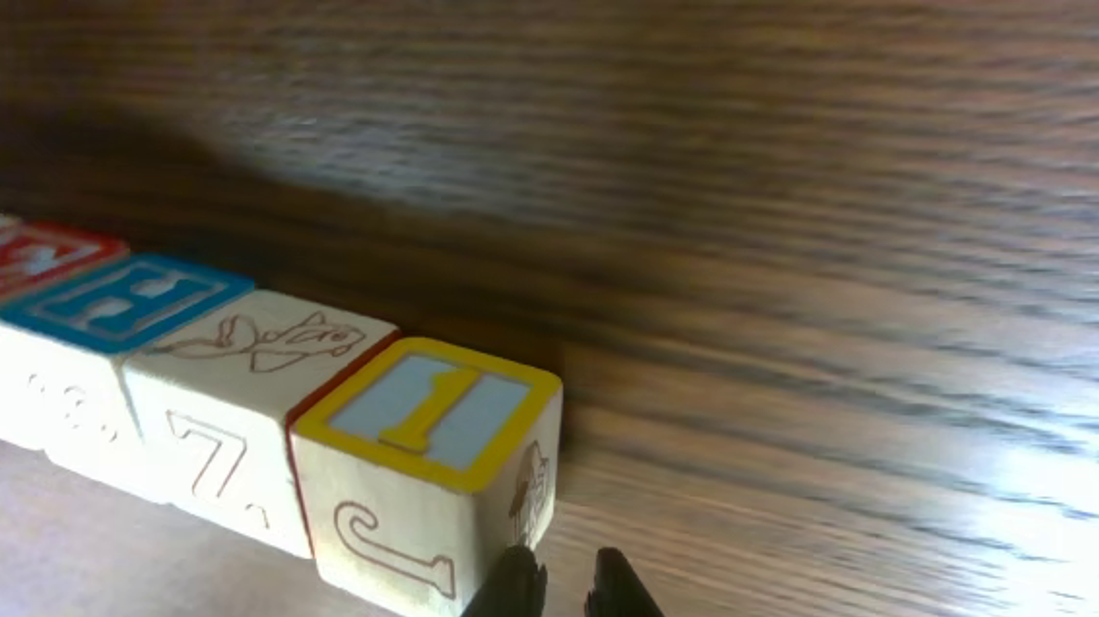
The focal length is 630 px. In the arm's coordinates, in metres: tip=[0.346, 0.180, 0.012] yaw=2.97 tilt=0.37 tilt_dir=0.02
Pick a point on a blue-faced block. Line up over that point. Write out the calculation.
Blue-faced block: at (66, 332)
Spot straight below the gripper: (602, 488)
Error right in the picture ≈ -0.083 m
Error up in the picture ≈ 0.029 m
Picture right, in the arm's axes = (cos(yaw), sin(yaw)) = (cos(2.97), sin(2.97)) = (-0.985, 0.171)
Picture up, in the arm's axes = (-sin(yaw), cos(yaw)) = (-0.171, -0.985)
Move = error right * picture right + error up * picture up = -0.083 * (-0.985, 0.171) + 0.029 * (-0.171, -0.985) = (0.077, -0.043) m
Goal = tip + move = (0.346, 0.180) + (0.077, -0.043) = (0.423, 0.137) m
Length of the move = sqrt(0.077^2 + (-0.043)^2) = 0.088 m
Already lined up (within 0.02 m)? 0.088 >= 0.02, so no
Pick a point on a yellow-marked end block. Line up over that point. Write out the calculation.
Yellow-marked end block: at (430, 437)
Spot straight below the gripper: (602, 488)
Error right in the picture ≈ -0.018 m
Error up in the picture ≈ 0.022 m
Picture right, in the arm's axes = (cos(yaw), sin(yaw)) = (cos(2.97), sin(2.97)) = (-0.985, 0.171)
Picture up, in the arm's axes = (-sin(yaw), cos(yaw)) = (-0.171, -0.985)
Move = error right * picture right + error up * picture up = -0.018 * (-0.985, 0.171) + 0.022 * (-0.171, -0.985) = (0.014, -0.025) m
Goal = tip + move = (0.346, 0.180) + (0.014, -0.025) = (0.360, 0.155) m
Length of the move = sqrt(0.014^2 + (-0.025)^2) = 0.029 m
Already lined up (within 0.02 m)? 0.029 >= 0.02, so no
